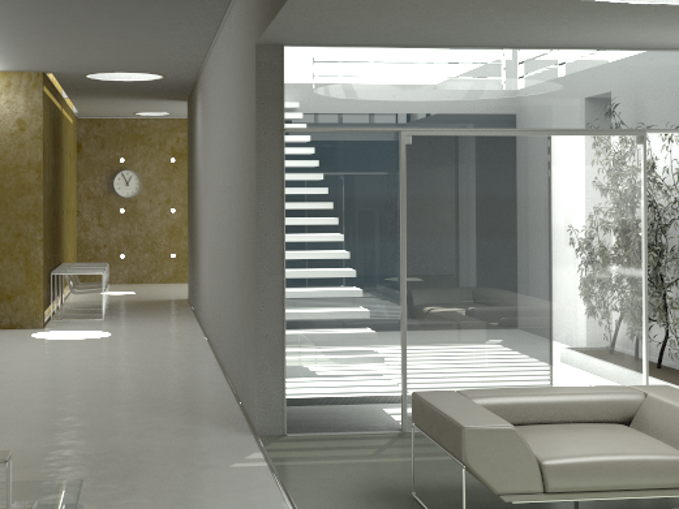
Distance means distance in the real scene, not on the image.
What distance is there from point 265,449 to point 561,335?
2290mm

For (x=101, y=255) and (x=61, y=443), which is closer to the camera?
(x=61, y=443)

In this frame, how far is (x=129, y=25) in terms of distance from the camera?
10.8m

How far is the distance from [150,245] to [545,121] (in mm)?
15381

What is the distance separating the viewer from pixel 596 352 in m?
8.36

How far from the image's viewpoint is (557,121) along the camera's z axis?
8280mm

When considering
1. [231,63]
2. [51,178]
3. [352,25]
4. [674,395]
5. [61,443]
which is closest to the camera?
[674,395]

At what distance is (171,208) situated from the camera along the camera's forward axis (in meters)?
22.8

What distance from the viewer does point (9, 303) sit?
1461 centimetres

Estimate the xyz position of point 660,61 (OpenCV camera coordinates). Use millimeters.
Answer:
(2311, -1396, 8397)

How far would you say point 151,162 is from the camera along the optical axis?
892 inches

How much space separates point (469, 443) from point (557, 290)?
3.11m

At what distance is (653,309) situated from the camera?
394 inches

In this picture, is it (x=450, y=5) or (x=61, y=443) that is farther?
(x=61, y=443)

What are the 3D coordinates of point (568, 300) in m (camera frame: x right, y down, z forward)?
(1.62, 0.32, 8.31)

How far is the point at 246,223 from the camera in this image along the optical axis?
28.3 ft

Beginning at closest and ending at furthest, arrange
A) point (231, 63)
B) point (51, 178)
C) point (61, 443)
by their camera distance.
point (61, 443) < point (231, 63) < point (51, 178)

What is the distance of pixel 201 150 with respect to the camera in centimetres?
1486

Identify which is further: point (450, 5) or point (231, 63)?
point (231, 63)

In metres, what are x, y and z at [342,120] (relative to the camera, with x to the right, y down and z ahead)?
(0.02, -0.94, 8.02)

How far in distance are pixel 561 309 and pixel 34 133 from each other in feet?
28.0

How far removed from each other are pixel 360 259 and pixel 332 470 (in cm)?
167

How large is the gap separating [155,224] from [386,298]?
15160mm
